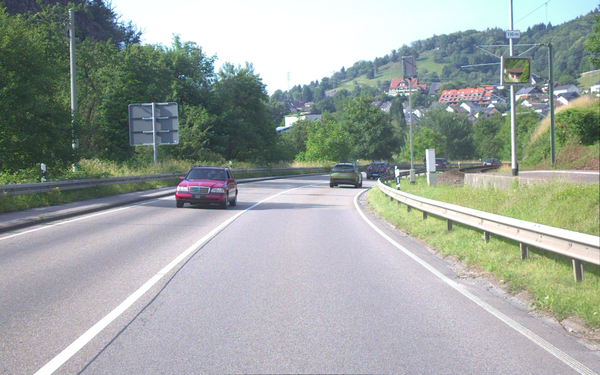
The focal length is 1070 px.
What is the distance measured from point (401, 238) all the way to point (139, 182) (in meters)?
26.5

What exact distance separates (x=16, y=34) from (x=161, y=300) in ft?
86.4

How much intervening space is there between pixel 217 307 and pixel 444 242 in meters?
8.89

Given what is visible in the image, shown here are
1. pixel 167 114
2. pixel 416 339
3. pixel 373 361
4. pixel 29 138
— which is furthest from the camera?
pixel 167 114

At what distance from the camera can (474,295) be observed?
41.1ft

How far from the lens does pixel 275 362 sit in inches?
321

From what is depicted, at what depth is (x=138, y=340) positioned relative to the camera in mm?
9044

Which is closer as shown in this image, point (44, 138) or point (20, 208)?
point (20, 208)

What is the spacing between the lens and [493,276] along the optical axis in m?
14.3

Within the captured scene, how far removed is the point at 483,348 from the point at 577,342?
3.18ft

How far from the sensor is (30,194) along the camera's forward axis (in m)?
30.7

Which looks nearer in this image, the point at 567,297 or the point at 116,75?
the point at 567,297

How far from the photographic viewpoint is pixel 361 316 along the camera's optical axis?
10608 mm

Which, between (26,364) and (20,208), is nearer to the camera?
(26,364)

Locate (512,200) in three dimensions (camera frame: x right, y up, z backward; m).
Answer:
(4.42, -0.33, -22.03)

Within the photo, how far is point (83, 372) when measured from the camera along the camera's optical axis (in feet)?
25.5

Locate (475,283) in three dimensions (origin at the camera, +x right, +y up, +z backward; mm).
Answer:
(2269, -1265, -13657)

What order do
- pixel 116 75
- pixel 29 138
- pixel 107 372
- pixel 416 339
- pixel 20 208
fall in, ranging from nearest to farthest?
1. pixel 107 372
2. pixel 416 339
3. pixel 20 208
4. pixel 29 138
5. pixel 116 75

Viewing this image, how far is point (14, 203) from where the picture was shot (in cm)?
2839

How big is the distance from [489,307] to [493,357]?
9.76ft

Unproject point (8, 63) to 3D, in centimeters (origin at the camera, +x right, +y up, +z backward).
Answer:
(-1000, 411, -3693)

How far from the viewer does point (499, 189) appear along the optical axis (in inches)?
964

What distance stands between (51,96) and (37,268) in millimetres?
22334
